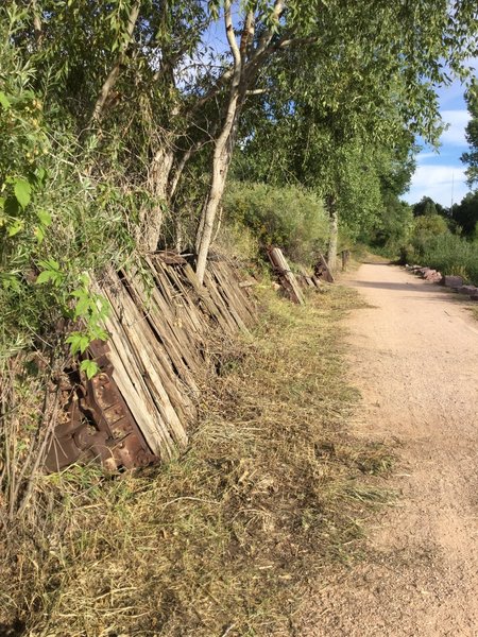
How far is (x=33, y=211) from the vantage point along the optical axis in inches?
108

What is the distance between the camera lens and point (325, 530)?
352 centimetres

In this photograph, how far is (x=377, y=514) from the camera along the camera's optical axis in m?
3.72

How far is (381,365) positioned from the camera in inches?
301

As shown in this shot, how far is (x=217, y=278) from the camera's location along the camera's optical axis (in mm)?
8305

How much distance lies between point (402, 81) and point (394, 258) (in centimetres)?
5090

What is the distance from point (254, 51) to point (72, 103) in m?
3.03

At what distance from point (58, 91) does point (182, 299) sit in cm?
245

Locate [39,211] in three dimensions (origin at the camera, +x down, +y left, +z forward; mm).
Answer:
(-504, 941, 2711)

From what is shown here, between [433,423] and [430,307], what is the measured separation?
9671 mm

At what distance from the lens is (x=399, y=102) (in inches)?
376

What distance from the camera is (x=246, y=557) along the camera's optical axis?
3234 millimetres

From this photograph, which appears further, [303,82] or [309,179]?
[309,179]

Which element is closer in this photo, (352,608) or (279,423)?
(352,608)

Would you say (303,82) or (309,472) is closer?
(309,472)

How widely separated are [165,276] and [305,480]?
2820mm

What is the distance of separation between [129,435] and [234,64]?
18.7ft

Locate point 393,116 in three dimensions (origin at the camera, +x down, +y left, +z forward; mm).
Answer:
(-3808, -2908, 10797)

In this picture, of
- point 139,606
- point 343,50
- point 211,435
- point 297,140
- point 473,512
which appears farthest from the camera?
point 297,140

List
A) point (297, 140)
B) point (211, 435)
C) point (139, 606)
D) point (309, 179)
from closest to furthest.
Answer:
point (139, 606), point (211, 435), point (297, 140), point (309, 179)

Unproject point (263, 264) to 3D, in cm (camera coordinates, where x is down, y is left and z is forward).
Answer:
(-124, -58, 1329)

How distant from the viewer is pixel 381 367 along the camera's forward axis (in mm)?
7527

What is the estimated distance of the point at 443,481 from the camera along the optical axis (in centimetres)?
421
